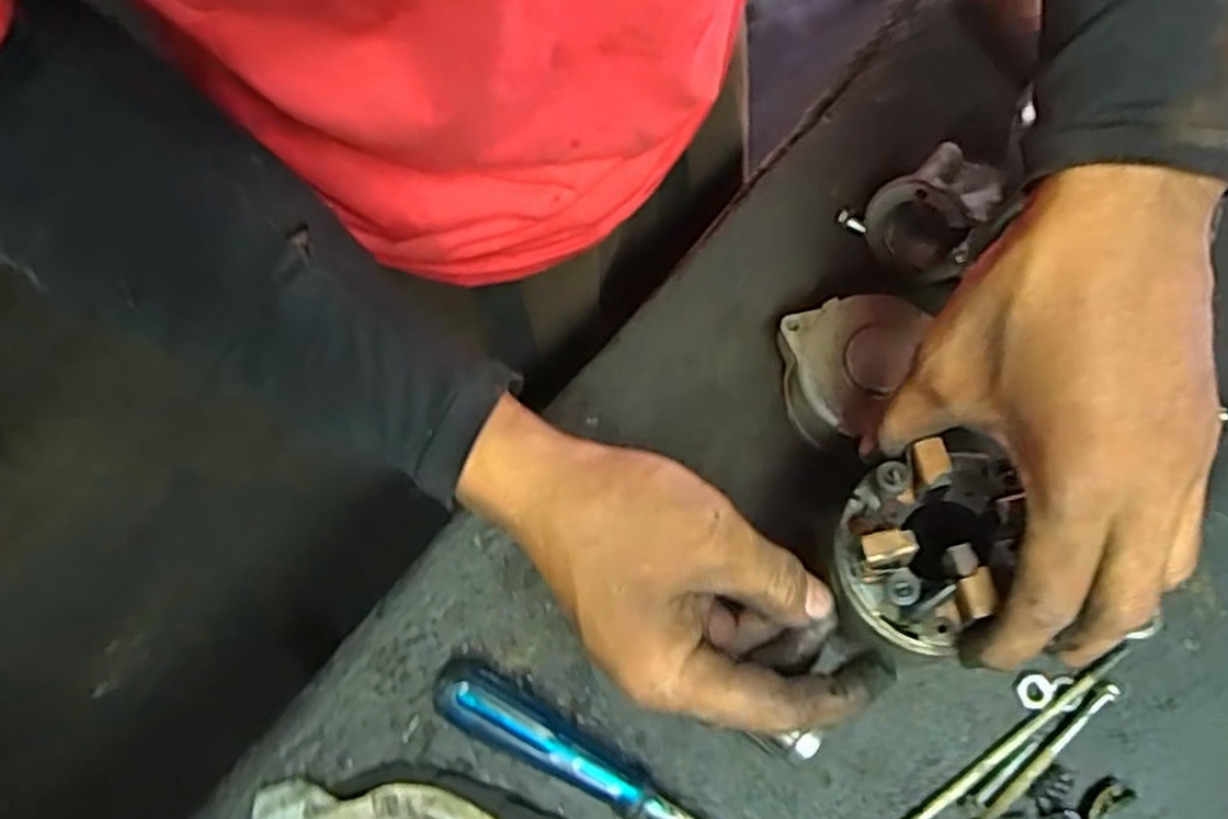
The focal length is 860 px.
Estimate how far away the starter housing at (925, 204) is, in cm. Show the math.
Endpoints: (986, 163), (896, 271)
Real size: about 7.1 cm
Size in pixels = sqrt((986 - 896)^2 + (271 - 163)^2) = 141 px
Distance = focal length * real size / size in pixels = 860 * 7.1 / 141 = 43.3 cm
